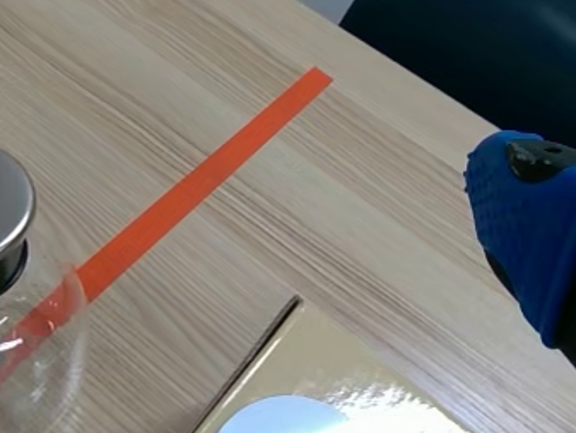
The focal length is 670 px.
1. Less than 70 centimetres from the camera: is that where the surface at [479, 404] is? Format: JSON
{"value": true}
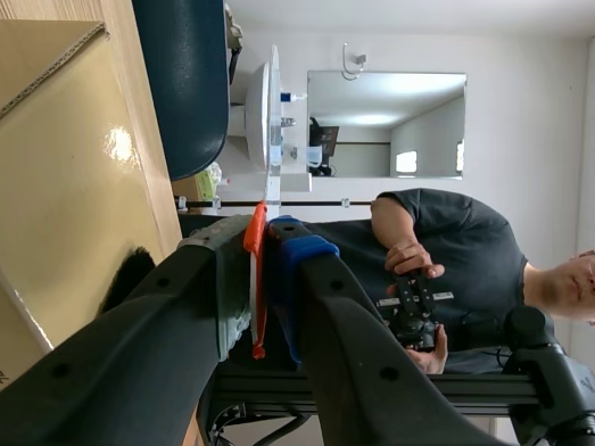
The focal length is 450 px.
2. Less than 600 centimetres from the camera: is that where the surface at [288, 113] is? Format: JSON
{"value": true}
